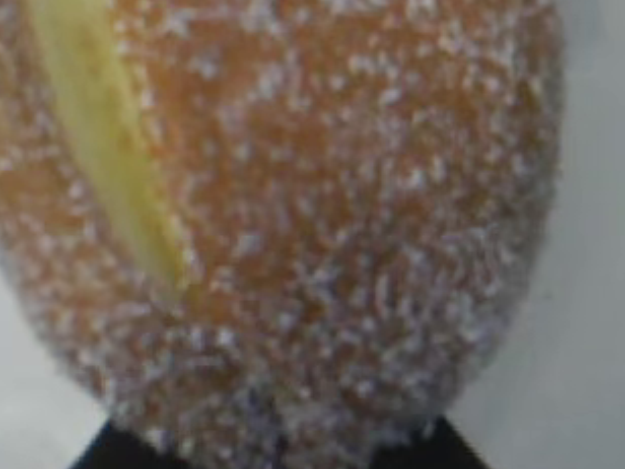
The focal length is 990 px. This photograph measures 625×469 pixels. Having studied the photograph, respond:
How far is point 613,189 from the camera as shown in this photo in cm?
14.1

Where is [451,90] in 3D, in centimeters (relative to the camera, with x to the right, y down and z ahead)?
(1.2, -1.2, 8.3)

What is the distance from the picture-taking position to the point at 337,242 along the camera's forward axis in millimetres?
82

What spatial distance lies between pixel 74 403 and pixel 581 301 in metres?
0.07

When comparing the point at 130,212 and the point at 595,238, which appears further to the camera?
the point at 595,238

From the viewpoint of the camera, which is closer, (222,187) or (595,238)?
(222,187)

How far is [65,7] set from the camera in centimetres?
8.4

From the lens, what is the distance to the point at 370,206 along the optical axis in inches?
3.22

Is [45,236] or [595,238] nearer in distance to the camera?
[45,236]

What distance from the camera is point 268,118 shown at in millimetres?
80

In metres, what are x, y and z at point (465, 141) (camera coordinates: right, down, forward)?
(0.013, -0.008, 0.084)

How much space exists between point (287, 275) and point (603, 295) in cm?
7.3

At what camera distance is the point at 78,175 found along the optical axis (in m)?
0.08

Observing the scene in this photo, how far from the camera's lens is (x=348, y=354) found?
0.09m

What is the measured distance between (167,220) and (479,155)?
0.03 m

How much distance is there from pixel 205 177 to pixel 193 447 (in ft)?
0.08

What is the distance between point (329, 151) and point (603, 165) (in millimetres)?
72

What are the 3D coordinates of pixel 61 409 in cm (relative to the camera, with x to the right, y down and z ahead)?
(-3.5, 2.4, 13.8)

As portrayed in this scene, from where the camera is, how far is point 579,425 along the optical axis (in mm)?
141

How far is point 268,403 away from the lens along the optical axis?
0.282 feet
